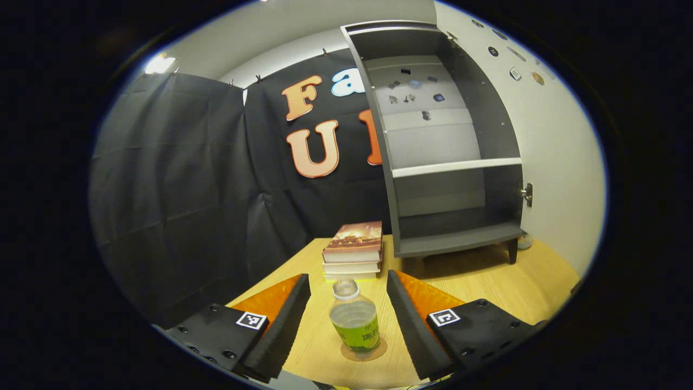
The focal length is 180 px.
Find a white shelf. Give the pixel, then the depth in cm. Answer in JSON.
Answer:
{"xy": [456, 167], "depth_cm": 30.6}

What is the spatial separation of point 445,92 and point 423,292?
765mm

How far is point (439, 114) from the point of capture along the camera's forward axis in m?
0.52

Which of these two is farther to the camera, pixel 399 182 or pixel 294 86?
pixel 294 86

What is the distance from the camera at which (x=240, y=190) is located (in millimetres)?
830

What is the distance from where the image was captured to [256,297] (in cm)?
9.1

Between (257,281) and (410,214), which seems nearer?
(410,214)

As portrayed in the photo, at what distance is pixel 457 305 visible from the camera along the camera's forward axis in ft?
0.23

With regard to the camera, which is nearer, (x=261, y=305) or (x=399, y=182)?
(x=261, y=305)

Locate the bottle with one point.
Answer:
(354,320)

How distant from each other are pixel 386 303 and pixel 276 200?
84.5cm

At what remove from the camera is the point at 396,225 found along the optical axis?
37.8 cm

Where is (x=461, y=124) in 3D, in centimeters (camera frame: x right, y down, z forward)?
(44.1, -30.9, 49.8)

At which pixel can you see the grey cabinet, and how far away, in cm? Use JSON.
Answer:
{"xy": [443, 141], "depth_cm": 54.1}

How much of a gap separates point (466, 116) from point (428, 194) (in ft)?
1.29

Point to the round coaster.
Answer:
[366,356]

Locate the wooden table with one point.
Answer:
(487, 281)

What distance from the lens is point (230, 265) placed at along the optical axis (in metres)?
0.66

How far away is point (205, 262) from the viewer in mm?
542

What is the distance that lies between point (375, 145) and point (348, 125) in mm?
176

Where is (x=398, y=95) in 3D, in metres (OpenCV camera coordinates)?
(0.214, -0.458, 0.556)

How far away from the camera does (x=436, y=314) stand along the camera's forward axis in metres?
0.06
